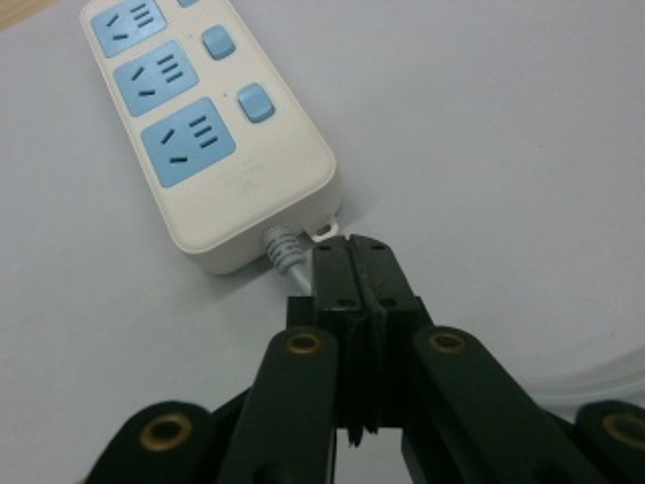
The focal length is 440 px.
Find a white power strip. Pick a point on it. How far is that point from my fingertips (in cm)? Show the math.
Where the fingertips would meet: at (349, 271), depth ≈ 11.4 cm
White power strip: at (236, 158), depth ≈ 17.5 cm
Ahead = object depth - fingertip depth = 17.5 - 11.4 = 6.1 cm
Right of the fingertips ≈ -4.0 cm
Down from the fingertips ≈ -4.1 cm
Straight-line distance = sqrt(ahead^2 + right^2 + down^2) = sqrt(6.1^2 + (-4.0)^2 + (-4.1)^2) = 8.4 cm
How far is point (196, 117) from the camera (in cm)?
18.6
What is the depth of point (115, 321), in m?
0.190
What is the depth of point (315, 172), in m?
0.166
